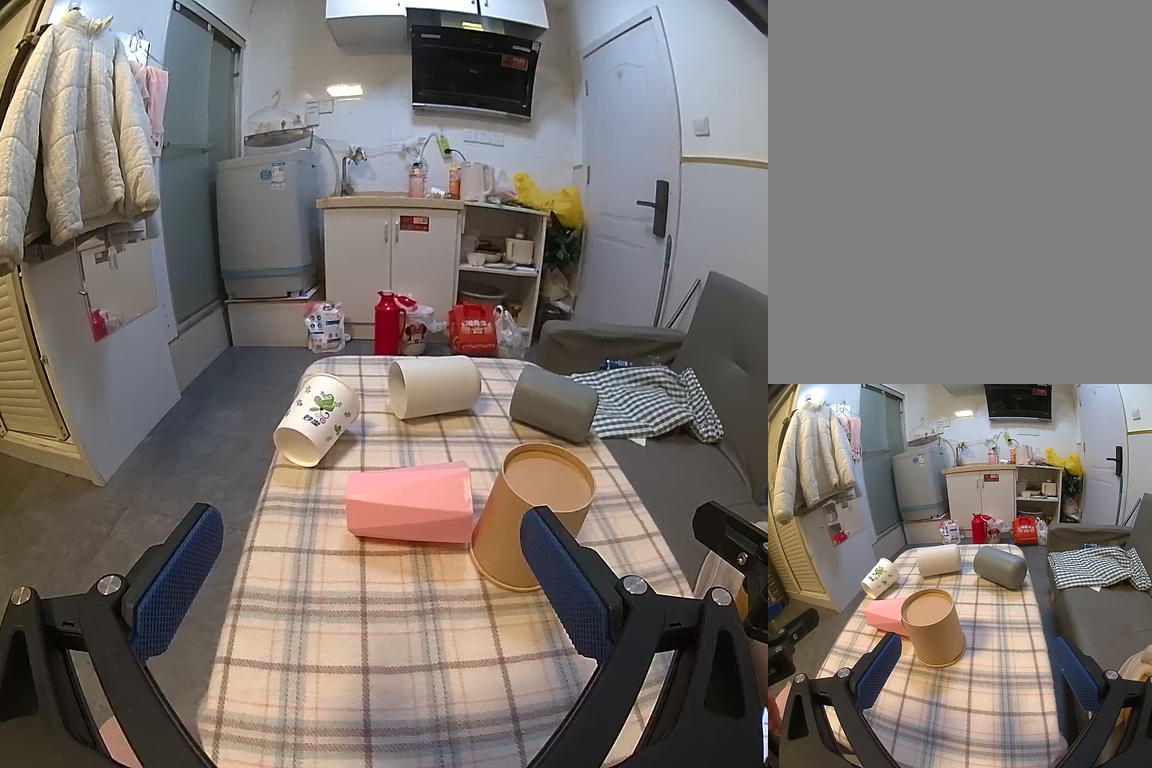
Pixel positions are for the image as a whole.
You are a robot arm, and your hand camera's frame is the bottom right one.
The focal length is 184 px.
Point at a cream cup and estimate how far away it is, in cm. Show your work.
Location: (939, 560)
Edge pixels: (916, 563), (960, 556)
Size in pixels = sqrt((960 - 916)^2 + (563 - 556)^2) = 45 px
Actual size ≈ 10.6 cm
Depth = focal length * actual size / size in pixels = 184 * 10.6 / 45 = 43.3 cm
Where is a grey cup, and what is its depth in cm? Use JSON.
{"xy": [1000, 567], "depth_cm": 37.2}
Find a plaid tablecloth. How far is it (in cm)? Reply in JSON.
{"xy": [993, 664], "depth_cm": 24.9}
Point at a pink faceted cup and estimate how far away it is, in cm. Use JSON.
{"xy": [884, 615], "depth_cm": 27.2}
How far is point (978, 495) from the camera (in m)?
1.748
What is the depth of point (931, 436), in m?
1.663
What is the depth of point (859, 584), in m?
1.320
